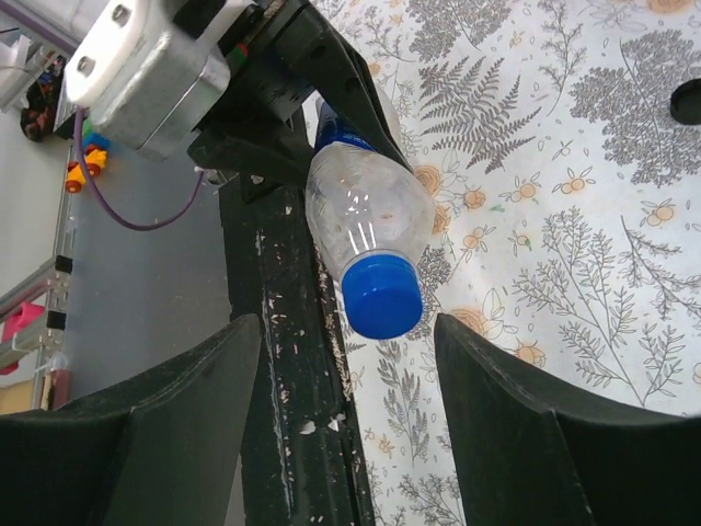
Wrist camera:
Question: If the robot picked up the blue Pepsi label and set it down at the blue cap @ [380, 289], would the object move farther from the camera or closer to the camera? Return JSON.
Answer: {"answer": "closer"}

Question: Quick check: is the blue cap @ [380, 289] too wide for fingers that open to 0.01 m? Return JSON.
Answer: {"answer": true}

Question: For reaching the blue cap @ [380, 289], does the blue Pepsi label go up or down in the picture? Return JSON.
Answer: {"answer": "down"}

